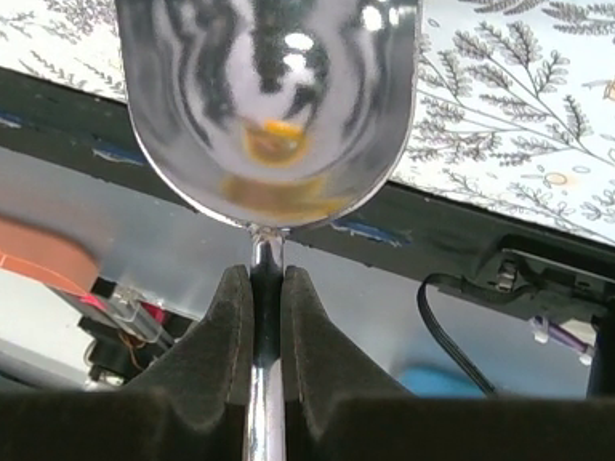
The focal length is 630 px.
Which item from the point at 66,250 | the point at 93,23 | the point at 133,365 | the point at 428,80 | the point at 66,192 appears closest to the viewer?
the point at 428,80

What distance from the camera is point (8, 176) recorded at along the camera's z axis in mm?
571

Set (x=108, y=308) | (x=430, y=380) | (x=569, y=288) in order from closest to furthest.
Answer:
(x=569, y=288) → (x=430, y=380) → (x=108, y=308)

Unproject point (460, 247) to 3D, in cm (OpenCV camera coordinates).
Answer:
(9.0, 1.0, 37.9)

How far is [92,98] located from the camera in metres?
0.364

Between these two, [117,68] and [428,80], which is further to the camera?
[117,68]

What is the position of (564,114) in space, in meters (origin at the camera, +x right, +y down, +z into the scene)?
(0.097, -0.044, 0.240)

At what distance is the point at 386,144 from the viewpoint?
10.9 centimetres

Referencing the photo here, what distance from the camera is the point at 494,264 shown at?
1.250 ft

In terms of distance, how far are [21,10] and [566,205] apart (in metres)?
0.278

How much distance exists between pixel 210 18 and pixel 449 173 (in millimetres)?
228

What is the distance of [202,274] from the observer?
2.110ft

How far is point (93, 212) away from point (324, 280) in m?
0.227

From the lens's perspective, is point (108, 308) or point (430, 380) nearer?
point (430, 380)

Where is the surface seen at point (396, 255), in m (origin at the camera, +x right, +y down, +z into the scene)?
(0.058, 0.016, 0.418)

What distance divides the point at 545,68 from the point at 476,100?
33 millimetres

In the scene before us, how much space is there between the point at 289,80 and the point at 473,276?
330 mm

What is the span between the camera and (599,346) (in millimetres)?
357

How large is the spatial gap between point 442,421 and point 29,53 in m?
0.359

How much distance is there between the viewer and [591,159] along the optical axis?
0.259 meters

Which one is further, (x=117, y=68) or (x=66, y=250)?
(x=66, y=250)

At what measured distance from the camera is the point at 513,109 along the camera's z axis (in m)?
0.247

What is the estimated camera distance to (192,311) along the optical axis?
83.8 cm
